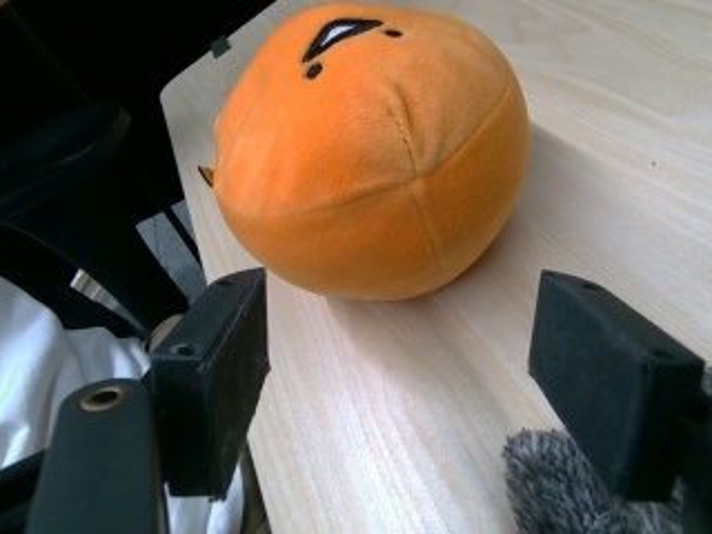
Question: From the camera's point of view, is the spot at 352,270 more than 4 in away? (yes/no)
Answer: Yes.

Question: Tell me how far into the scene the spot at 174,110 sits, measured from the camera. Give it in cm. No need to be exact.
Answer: About 48 cm.

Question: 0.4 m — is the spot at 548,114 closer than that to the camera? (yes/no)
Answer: Yes.

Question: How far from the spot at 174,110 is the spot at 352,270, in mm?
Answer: About 401 mm.

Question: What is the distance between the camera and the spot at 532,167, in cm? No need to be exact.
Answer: About 22 cm.

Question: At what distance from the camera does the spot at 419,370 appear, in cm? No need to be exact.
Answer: About 19 cm.

